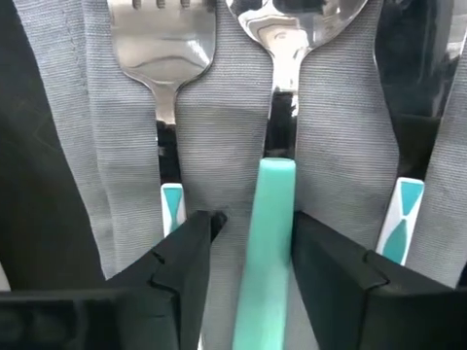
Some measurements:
<question>A mislabeled point sits on the spoon at pixel 274,195 although it was supposed to mark the fork at pixel 162,49. Is the mistake an offset to the left or right?</question>
<answer>right</answer>
<question>From the viewpoint of someone standing in front of the camera but facing toward the lens, on which side, left or right, does the fork at pixel 162,49 sit relative to the spoon at pixel 274,195?</question>
<answer>right</answer>
